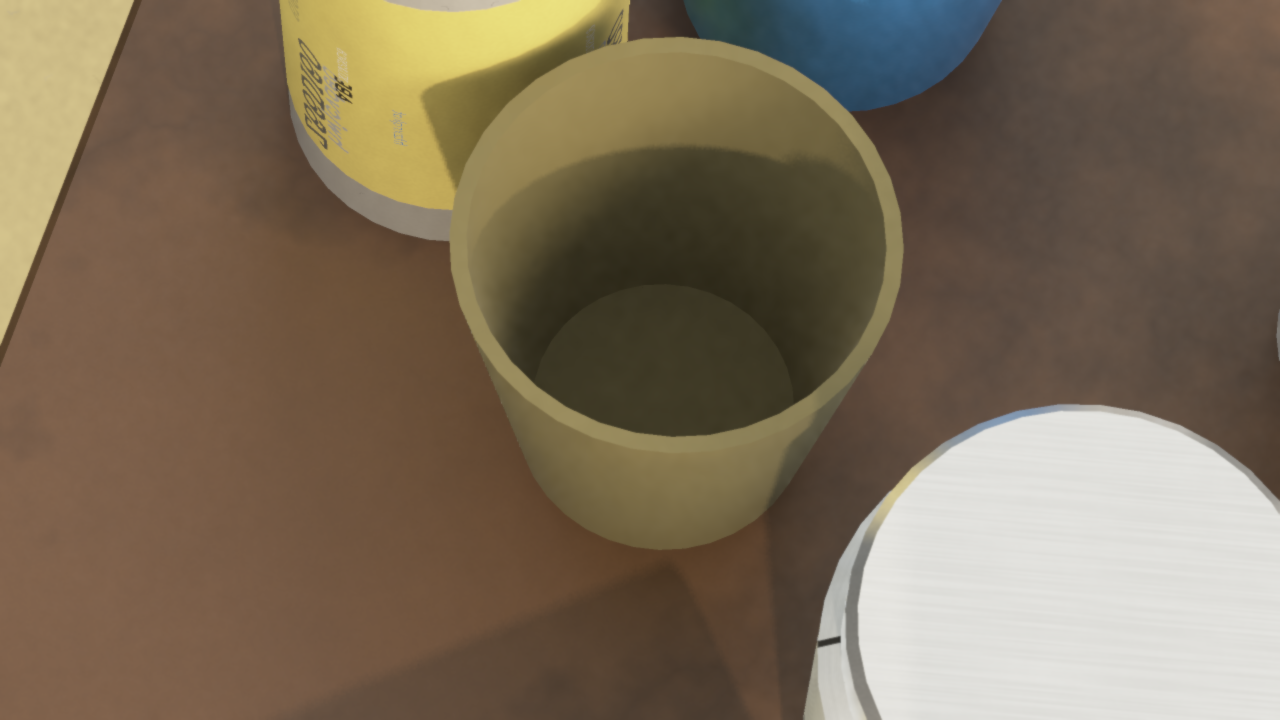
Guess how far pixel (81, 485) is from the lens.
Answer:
approximately 36.2 in
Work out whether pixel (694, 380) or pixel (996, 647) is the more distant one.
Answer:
pixel (694, 380)
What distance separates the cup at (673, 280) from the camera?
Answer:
approximately 36.7 in
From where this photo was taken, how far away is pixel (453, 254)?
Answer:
approximately 33.5 in
